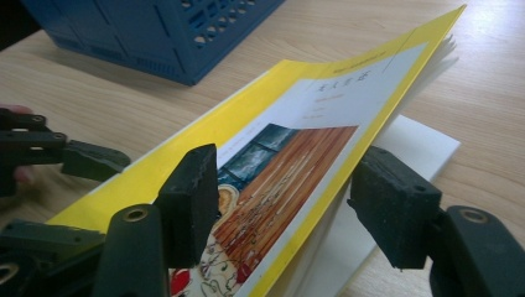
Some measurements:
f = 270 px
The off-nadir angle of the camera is 40 deg.
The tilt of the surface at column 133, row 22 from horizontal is 90 deg.
